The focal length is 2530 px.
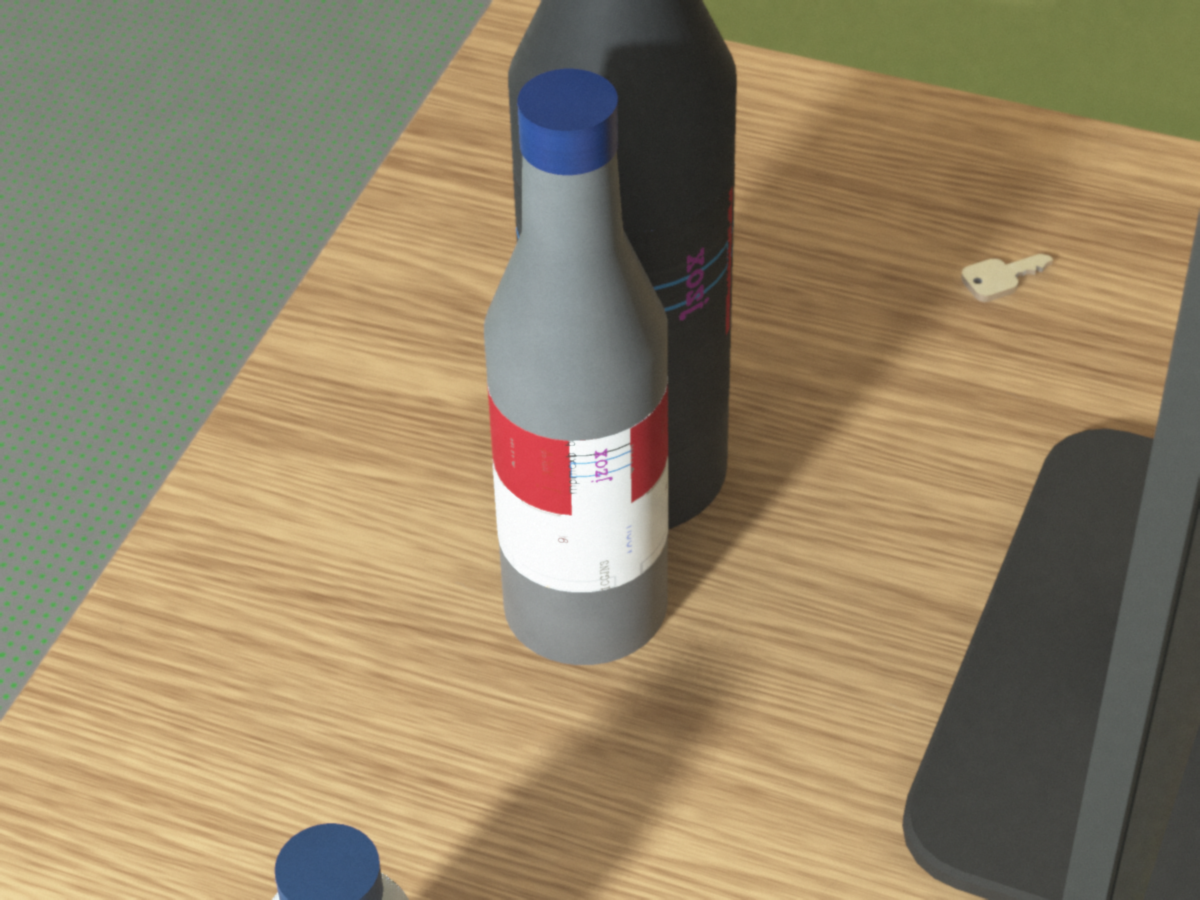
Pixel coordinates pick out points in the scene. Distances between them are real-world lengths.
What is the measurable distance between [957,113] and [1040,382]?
0.558 feet

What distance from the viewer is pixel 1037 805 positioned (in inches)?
33.27

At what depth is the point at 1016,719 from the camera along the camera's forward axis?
2.855ft

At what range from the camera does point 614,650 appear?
900 mm

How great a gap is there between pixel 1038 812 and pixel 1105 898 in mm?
364

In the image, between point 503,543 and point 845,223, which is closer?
point 503,543

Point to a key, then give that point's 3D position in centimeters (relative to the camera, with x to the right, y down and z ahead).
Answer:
(1000, 276), at (16.4, -7.1, 103.6)

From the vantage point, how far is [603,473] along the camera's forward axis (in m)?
0.83

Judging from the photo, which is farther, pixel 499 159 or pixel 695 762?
pixel 499 159

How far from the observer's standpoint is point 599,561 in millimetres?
864

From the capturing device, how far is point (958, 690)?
879mm

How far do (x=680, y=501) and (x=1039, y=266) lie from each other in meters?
0.20

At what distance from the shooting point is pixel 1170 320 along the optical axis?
1.02m

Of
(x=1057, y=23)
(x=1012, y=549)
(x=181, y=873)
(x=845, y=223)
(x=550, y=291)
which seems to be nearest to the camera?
(x=550, y=291)

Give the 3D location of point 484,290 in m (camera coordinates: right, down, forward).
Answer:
(-0.048, -0.066, 1.042)

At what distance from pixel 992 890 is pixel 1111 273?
1.041 feet

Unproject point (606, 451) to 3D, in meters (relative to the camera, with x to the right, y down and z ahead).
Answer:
(0.002, 0.000, 0.826)

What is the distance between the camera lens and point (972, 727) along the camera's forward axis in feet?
2.85
